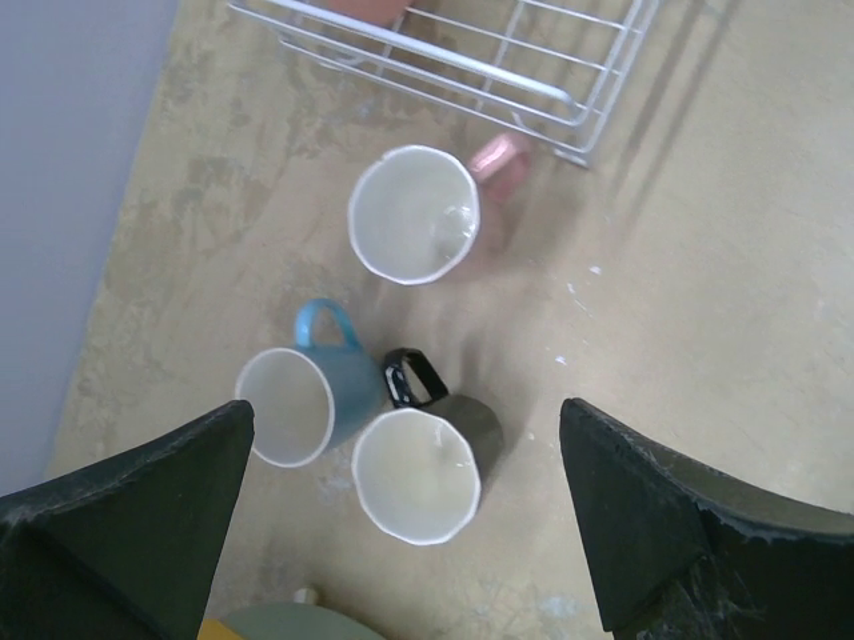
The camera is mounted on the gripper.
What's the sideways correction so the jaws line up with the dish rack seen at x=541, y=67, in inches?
Estimate: 3.6 inches to the right.

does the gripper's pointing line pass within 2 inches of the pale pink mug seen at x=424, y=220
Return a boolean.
false

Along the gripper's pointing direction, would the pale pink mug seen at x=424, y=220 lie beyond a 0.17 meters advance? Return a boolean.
true

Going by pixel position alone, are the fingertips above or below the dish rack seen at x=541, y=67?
The fingertips appear below the dish rack seen at x=541, y=67 in the 2D image.

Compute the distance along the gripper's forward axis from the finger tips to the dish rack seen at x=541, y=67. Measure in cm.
32.3 centimeters from the fingertips.

